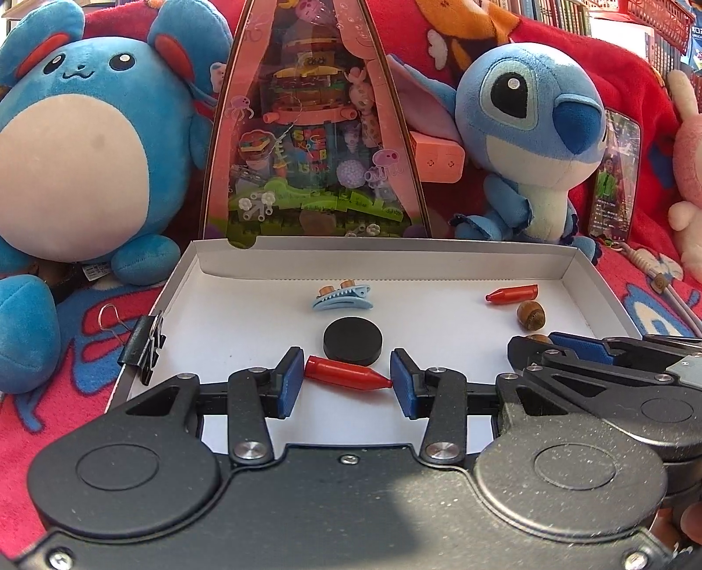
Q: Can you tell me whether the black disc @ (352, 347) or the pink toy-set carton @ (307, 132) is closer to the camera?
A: the black disc
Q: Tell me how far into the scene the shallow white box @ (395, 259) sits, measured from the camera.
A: 22 centimetres
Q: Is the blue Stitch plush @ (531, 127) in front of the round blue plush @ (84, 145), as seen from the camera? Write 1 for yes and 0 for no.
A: 0
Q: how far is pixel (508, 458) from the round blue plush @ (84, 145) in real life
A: 24 centimetres
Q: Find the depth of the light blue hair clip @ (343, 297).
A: 20 centimetres
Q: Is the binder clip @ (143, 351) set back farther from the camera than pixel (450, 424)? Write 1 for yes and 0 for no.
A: 1
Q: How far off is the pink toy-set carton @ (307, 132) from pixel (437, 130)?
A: 10 centimetres
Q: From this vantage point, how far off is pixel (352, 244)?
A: 22 centimetres
